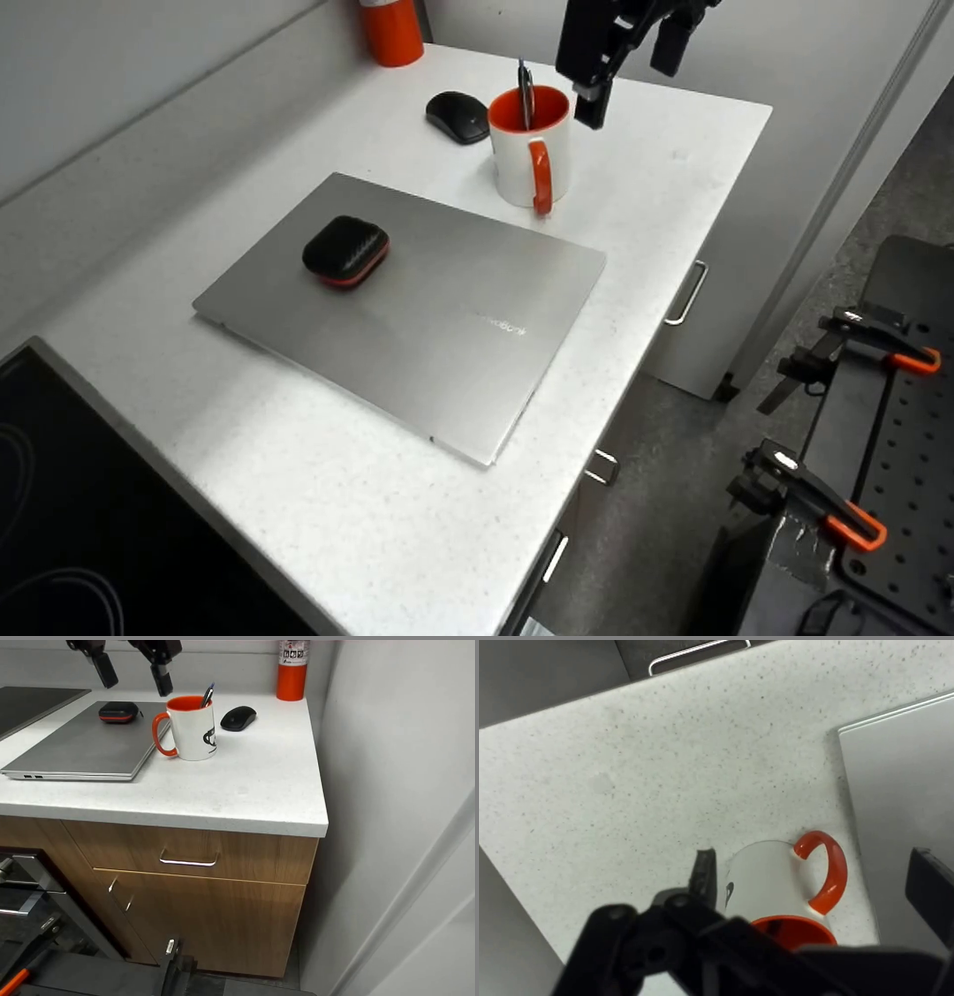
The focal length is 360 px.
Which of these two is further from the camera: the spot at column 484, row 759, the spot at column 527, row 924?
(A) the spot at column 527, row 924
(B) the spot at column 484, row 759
(A) the spot at column 527, row 924
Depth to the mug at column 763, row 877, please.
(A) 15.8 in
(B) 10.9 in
(B) 10.9 in
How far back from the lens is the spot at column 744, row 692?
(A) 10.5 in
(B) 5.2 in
(A) 10.5 in
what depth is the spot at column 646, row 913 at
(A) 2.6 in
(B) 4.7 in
(B) 4.7 in
